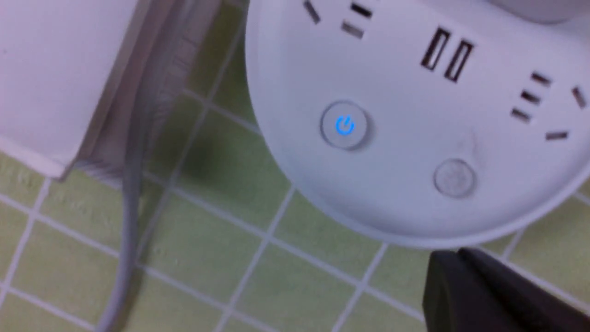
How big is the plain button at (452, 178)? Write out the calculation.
Actual size ≈ 1.5 cm
Opposite edges: (433, 178), (475, 178)
Apparent size = 475 - 433 = 42 px
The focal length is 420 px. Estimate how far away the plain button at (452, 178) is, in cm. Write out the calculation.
Depth = focal length · actual size / apparent size = 420 · 1.5 / 42 = 15.0 cm
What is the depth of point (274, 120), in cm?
14.9
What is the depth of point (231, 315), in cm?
19.5
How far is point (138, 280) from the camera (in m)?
0.192
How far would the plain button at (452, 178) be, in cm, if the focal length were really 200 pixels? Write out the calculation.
Depth = focal length · actual size / apparent size = 200 · 1.5 / 42 = 7.1 cm
